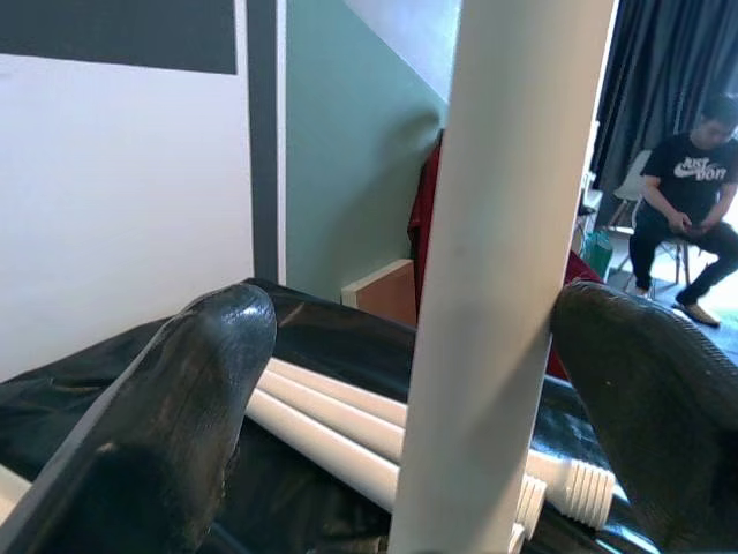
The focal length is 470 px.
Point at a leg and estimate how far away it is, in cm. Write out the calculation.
Location: (495, 278)
Edge pixels: (427, 266), (560, 285)
Size in pixels = √((560 − 427)² + (285 − 266)²) = 134 px
Physical size ≈ 2.7 cm
Distance = focal length × physical size ÷ size in pixels = 470 × 2.7 ÷ 134 = 9.5 cm
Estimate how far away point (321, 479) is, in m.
0.414
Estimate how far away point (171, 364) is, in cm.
6.5
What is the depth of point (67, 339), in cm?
60.8
